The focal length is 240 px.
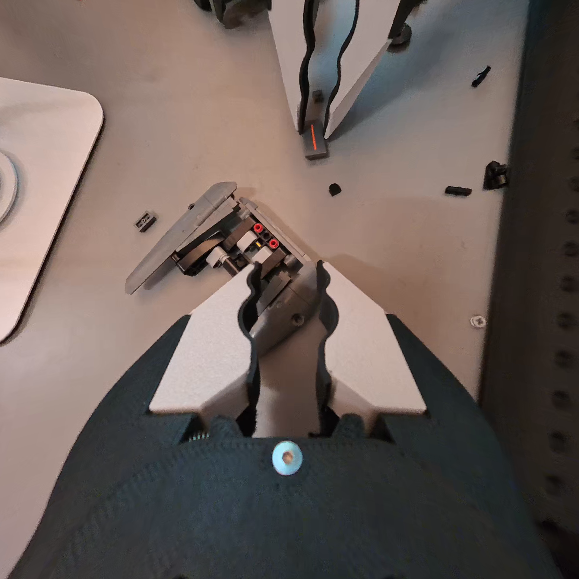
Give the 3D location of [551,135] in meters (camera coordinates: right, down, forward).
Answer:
(0.173, -0.102, 0.161)

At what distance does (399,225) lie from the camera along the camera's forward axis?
178mm

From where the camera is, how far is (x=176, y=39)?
0.220 meters

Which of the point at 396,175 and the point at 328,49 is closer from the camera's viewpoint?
the point at 396,175

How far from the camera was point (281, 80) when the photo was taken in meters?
0.206

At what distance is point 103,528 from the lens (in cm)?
4.1

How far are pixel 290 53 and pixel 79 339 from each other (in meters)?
0.238

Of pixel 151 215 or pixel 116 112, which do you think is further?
pixel 116 112

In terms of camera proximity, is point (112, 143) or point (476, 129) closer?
point (476, 129)

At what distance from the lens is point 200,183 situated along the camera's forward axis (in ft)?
0.640

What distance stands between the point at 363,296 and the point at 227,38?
26.8cm

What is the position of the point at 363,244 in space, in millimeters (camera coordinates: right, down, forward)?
(54, -33, 177)

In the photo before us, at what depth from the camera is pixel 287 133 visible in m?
0.197

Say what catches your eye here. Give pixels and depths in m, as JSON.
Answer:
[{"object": "tan table", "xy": [391, 235], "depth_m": 0.177}, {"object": "dark perforated rail", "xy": [539, 282], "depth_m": 0.146}, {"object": "white board", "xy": [47, 156], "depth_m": 0.205}, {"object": "grey lego model", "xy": [200, 232], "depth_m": 0.164}, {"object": "small dark grey plate", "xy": [145, 222], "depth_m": 0.187}]

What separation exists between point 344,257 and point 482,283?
95mm

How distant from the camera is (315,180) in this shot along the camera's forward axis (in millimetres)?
189

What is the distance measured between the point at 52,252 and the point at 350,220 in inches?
9.27

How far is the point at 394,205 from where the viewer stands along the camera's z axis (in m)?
0.181
